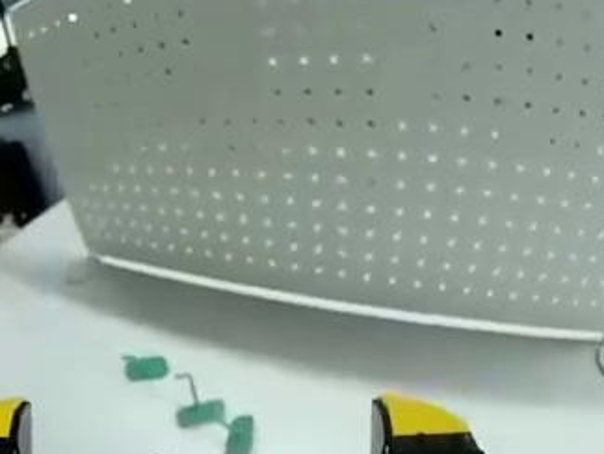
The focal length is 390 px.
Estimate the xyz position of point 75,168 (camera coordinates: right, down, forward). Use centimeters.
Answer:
(-28.1, -7.5, 43.1)

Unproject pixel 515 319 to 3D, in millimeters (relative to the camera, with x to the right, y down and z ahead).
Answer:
(231, 93, 364)

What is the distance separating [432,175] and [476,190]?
42 millimetres

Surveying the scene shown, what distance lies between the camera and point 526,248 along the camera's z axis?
32.1cm

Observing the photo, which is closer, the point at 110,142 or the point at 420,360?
the point at 420,360

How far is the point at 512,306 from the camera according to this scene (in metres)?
0.36

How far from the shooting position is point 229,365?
365 mm

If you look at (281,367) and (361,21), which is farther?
(281,367)

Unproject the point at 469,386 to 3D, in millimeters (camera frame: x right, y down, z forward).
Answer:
(165, 145, 327)

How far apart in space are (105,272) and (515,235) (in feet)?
1.65

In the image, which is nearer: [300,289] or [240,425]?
[240,425]

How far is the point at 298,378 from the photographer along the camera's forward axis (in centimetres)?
35.1

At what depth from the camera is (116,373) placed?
35.1cm

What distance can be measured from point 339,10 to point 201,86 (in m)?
0.14

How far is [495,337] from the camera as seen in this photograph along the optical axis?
0.37m

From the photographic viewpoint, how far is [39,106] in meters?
0.39

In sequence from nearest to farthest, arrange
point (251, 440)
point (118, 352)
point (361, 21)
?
point (361, 21) → point (251, 440) → point (118, 352)

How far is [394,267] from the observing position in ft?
1.23

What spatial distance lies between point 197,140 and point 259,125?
0.07 metres

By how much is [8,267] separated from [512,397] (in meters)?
0.72

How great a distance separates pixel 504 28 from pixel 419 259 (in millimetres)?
215

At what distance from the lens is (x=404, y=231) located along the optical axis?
35.1cm

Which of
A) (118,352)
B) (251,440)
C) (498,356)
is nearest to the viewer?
(251,440)
